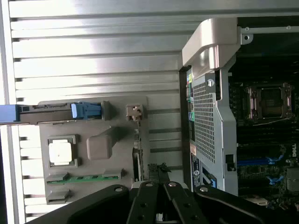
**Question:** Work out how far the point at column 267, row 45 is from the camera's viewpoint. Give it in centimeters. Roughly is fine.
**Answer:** 29

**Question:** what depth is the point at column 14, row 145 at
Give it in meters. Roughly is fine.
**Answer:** 0.37

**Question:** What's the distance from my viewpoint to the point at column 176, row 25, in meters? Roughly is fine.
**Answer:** 0.37

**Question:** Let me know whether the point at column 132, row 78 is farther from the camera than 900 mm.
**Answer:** no

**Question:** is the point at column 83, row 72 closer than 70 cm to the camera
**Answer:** yes

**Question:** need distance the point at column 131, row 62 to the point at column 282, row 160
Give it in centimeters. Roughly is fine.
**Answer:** 37

